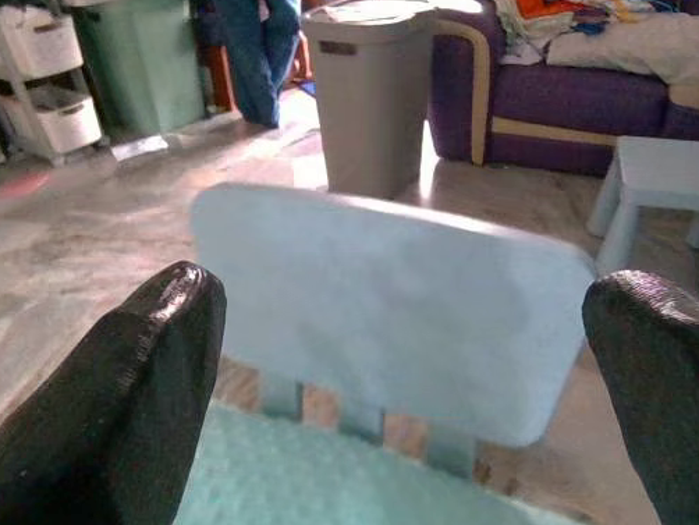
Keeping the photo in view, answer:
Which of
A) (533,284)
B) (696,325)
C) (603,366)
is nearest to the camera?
(696,325)

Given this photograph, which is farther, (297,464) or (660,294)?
(297,464)

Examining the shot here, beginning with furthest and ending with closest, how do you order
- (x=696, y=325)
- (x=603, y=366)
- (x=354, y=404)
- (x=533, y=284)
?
1. (x=354, y=404)
2. (x=533, y=284)
3. (x=603, y=366)
4. (x=696, y=325)

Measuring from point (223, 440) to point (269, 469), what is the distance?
0.06 meters

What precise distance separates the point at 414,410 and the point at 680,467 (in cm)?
46.2

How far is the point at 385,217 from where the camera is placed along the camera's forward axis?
0.47 m

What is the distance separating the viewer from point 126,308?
3.13 inches

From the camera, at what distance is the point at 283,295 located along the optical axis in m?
0.54

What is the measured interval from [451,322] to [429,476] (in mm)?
130

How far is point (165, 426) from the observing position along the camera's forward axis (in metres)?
0.07

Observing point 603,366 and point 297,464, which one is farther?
point 297,464

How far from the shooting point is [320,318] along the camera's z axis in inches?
20.86

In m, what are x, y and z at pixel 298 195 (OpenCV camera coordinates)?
(-0.044, -0.059, 0.499)

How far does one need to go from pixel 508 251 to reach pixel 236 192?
250 mm

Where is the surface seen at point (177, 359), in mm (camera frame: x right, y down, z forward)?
(-23, 13, 78)

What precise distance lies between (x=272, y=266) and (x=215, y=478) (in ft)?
0.62

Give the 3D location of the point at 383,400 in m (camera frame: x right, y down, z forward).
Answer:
(0.033, 0.130, 0.535)

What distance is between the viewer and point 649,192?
3.882 feet

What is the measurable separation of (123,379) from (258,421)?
1.586 feet

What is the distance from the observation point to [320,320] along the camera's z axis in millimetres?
531

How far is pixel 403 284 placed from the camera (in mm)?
481

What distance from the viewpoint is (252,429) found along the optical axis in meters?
0.51
